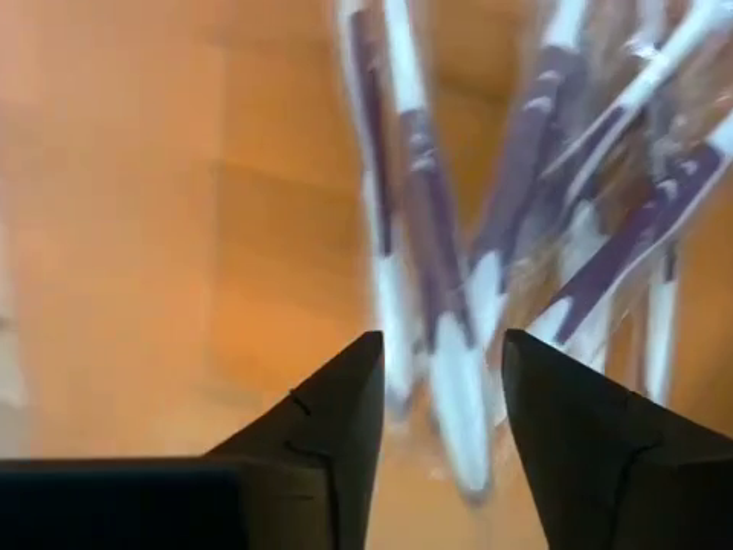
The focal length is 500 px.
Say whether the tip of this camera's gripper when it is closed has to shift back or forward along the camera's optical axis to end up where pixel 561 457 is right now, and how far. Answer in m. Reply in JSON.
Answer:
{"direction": "back", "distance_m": 0.032}

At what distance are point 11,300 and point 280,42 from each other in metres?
0.15

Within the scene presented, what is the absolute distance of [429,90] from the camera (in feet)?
0.43

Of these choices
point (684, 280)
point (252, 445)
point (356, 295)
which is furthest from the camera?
point (356, 295)

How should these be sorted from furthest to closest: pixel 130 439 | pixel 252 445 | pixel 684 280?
pixel 130 439 > pixel 684 280 > pixel 252 445

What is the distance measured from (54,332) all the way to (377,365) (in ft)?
0.56

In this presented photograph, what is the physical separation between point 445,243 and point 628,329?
6.4cm

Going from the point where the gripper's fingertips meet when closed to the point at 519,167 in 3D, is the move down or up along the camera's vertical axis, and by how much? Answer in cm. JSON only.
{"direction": "up", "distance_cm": 4.3}

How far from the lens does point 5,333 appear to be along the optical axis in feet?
0.69

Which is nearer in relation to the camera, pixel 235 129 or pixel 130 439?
pixel 235 129

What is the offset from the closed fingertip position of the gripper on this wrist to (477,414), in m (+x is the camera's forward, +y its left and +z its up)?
(0.029, -0.011, -0.021)

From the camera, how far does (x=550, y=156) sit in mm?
115

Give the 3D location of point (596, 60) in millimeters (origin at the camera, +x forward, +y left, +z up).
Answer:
(109, -53, 49)

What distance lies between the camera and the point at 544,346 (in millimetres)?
93

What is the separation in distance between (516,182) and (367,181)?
48 mm

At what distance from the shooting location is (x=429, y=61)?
0.418ft

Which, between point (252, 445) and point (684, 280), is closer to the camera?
point (252, 445)

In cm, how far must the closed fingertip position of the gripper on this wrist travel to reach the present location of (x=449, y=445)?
4.9

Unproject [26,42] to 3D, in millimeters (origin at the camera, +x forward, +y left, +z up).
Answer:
(154, 100, 69)

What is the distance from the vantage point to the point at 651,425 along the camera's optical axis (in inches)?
2.45

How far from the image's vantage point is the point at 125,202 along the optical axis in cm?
17.1

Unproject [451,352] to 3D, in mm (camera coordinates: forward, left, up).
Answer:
(131, -23, -20)

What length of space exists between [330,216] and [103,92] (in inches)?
3.05

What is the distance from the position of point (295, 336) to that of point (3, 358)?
0.434 ft

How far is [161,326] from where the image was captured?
0.630 ft

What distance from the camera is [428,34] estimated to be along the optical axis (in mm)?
125

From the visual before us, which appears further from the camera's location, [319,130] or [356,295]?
[356,295]
